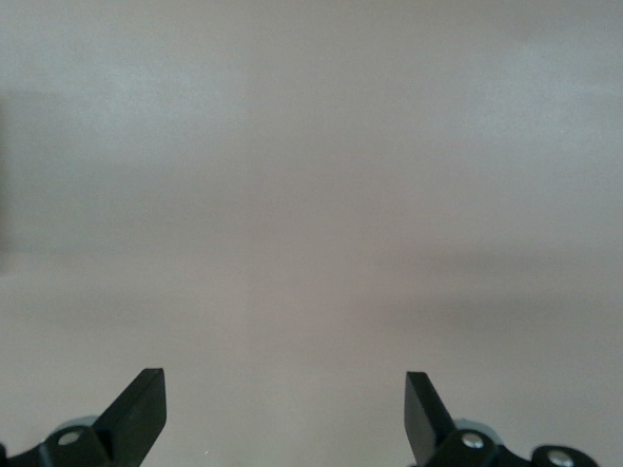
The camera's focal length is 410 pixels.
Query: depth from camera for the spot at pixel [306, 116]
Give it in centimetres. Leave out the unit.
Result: 54.4
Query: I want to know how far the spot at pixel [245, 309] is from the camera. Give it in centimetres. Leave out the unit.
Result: 59.1
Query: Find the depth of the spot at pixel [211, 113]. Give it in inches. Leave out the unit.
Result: 21.4
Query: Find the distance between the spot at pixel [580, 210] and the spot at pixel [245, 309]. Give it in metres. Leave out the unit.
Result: 0.494
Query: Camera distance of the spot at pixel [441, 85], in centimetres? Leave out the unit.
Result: 53.5
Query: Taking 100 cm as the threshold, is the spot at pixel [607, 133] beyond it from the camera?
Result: nope
